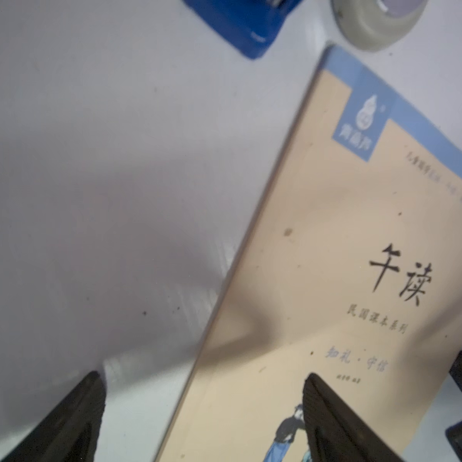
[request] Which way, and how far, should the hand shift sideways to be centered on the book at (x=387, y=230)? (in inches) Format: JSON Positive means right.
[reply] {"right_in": 3.2}
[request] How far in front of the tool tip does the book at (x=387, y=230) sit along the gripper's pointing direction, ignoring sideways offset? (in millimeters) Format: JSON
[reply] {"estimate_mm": 40}
